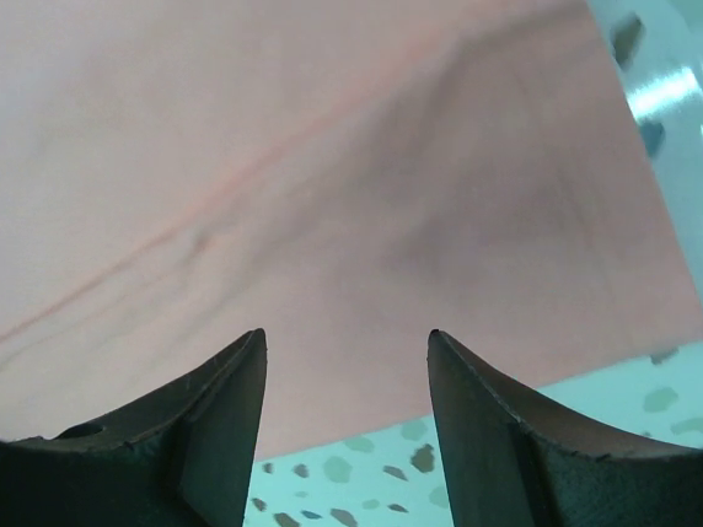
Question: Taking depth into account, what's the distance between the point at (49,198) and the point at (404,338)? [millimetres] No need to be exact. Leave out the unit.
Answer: 174

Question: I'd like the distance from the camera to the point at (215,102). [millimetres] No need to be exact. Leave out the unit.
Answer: 182

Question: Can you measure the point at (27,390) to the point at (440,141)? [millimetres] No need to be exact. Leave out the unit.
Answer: 291

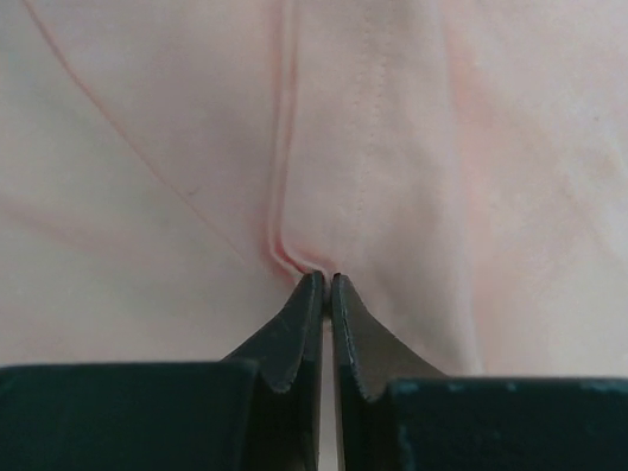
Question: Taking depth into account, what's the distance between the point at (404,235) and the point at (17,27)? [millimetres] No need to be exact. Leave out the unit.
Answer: 142

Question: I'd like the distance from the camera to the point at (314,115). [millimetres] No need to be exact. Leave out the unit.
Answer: 151

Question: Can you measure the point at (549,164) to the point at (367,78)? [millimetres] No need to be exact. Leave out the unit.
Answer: 67

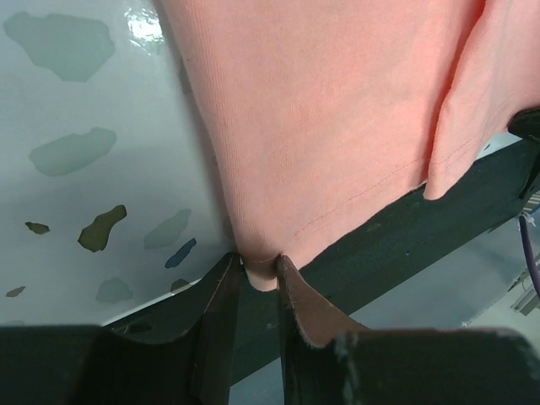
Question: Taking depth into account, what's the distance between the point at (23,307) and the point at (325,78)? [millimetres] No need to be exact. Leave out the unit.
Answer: 125

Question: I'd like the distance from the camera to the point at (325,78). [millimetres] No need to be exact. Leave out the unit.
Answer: 112

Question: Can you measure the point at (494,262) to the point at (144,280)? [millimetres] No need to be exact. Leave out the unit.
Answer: 516

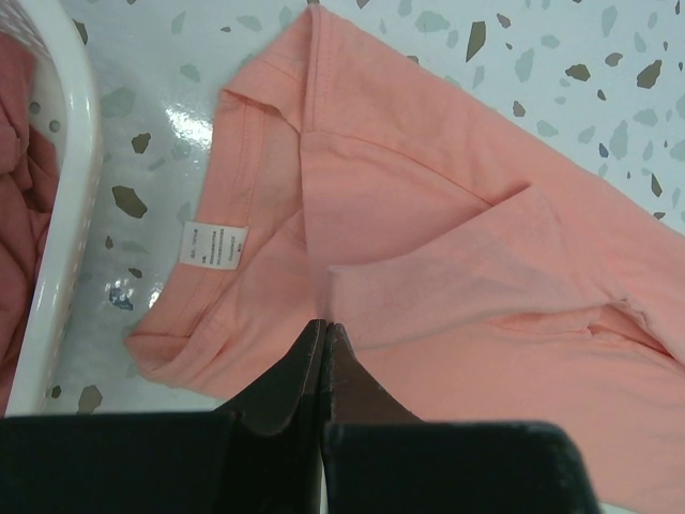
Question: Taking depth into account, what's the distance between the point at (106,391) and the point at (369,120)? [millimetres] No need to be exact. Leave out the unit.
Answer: 220

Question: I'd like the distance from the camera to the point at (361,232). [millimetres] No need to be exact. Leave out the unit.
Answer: 253

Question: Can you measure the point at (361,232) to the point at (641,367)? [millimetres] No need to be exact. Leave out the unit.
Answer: 253

